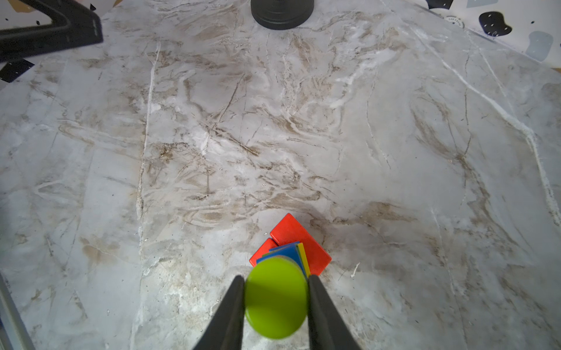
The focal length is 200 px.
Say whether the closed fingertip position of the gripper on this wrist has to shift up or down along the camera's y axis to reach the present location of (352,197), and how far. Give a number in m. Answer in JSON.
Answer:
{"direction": "up", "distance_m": 0.021}

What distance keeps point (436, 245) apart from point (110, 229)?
407mm

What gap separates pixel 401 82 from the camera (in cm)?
29.7

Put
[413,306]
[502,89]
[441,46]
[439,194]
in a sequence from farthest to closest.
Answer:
1. [441,46]
2. [502,89]
3. [439,194]
4. [413,306]

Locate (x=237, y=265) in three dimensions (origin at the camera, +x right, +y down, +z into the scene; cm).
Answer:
(-4.6, 10.5, 23.6)

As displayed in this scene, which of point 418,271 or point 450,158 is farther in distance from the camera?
point 450,158

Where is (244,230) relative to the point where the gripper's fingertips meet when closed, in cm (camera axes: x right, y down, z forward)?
(-3.9, 1.8, 15.4)

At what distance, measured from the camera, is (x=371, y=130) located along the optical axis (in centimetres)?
27.7

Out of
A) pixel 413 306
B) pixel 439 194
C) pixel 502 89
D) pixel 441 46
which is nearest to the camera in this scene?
pixel 413 306

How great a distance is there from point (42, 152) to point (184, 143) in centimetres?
22.7

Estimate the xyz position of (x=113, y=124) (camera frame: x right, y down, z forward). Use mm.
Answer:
(-257, -72, 311)

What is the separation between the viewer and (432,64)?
11.95 inches

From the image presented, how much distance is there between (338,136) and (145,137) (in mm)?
288

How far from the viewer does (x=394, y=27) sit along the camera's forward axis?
1.083 feet

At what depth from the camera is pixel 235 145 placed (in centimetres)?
28.5

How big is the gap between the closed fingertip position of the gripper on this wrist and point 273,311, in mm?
12

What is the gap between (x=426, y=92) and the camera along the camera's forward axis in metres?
0.289

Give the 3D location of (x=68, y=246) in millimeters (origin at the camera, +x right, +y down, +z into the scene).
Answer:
(-273, 90, 258)

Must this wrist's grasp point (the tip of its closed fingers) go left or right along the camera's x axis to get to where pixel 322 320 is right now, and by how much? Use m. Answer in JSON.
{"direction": "right", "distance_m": 0.017}

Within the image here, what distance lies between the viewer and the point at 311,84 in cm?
30.8

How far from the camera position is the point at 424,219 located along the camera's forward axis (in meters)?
0.237

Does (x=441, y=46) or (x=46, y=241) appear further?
(x=441, y=46)

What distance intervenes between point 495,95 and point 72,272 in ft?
2.003

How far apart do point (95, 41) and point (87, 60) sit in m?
0.350

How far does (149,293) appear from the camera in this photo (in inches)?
9.22

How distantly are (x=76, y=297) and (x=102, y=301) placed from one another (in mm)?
36
